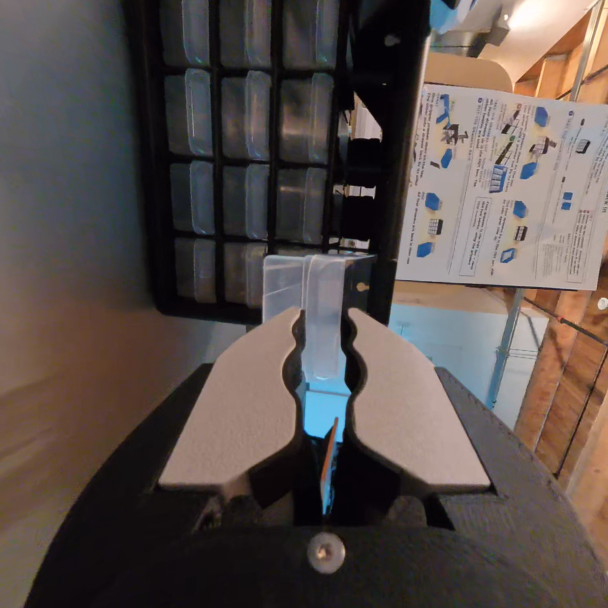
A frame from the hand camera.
Q1. Next, the distance between the spot at (607, 221) and the black cabinet seen at (402, 157).
(A) 859 millimetres
(B) 335 millimetres
(C) 1376 millimetres
(D) 537 millimetres
A1. D

Q2. In the actual world, the spot at (319, 44) is how far from the spot at (334, 460)?
(A) 3051 millimetres
(B) 11866 millimetres
(C) 6017 millimetres
A2. A

Q3. How much farther off is the spot at (494, 334) than the spot at (607, 221)?
(A) 4015 millimetres
(B) 2789 millimetres
A3. A

Q4. how far away is the spot at (319, 44) from the camera in this shot
(A) 163 millimetres
(B) 338 millimetres
(C) 234 millimetres
A4. C

Q5. How far is the black cabinet seen at (402, 157) from me, looking through this camera?
(A) 233 millimetres
(B) 1569 millimetres
(C) 831 millimetres
(D) 440 millimetres
A5. A

Q6. Is the spot at (334, 460) set back farther from the camera than the spot at (173, 386)?
(A) Yes
(B) No
A6. A

